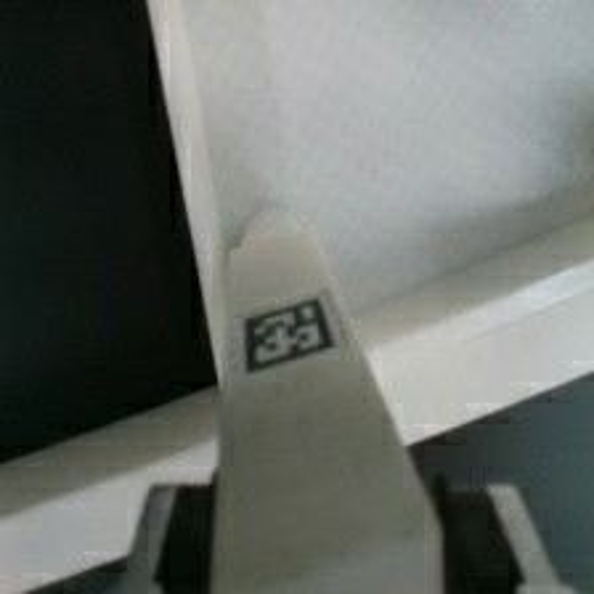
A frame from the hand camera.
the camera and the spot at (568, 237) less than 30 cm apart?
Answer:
Yes
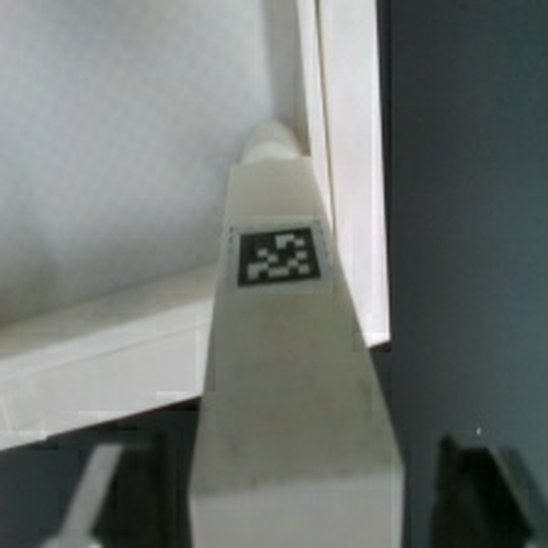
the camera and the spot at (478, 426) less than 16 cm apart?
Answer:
No
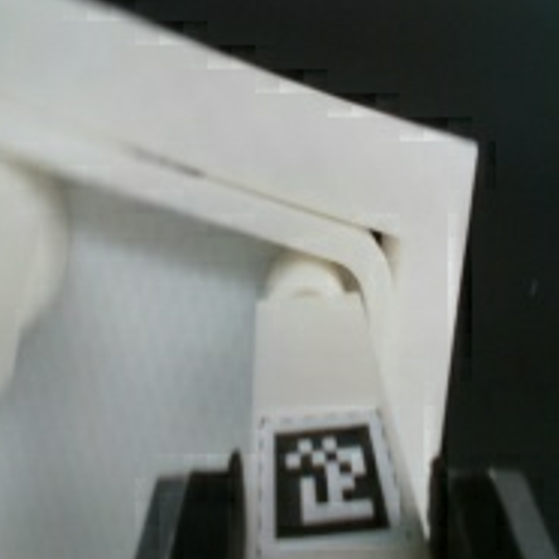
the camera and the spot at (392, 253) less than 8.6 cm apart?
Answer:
No
